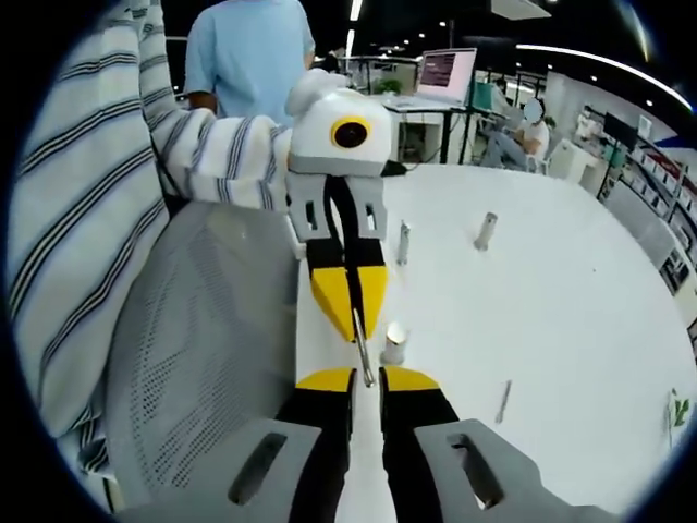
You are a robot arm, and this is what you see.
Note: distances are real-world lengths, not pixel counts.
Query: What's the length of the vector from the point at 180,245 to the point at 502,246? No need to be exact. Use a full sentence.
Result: From the point at 180,245 to the point at 502,246 it is 48cm.
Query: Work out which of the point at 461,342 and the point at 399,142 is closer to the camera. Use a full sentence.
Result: The nearer to the camera, of the point at 461,342 and the point at 399,142, is the point at 461,342.
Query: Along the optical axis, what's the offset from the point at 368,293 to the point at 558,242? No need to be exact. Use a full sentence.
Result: From the viewpoint, the point at 558,242 is farther than the point at 368,293 by approximately 22cm.
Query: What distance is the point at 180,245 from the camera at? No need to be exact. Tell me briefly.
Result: The scene depth at the point at 180,245 is 19cm.
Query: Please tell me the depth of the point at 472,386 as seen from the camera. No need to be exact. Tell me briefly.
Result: The depth of the point at 472,386 is 20cm.
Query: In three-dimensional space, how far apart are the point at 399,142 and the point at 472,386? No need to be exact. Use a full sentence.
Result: Between the point at 399,142 and the point at 472,386, the distance is 218cm.
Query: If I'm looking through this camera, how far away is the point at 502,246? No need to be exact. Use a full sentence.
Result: From where the picture was taken, the point at 502,246 is about 36cm away.
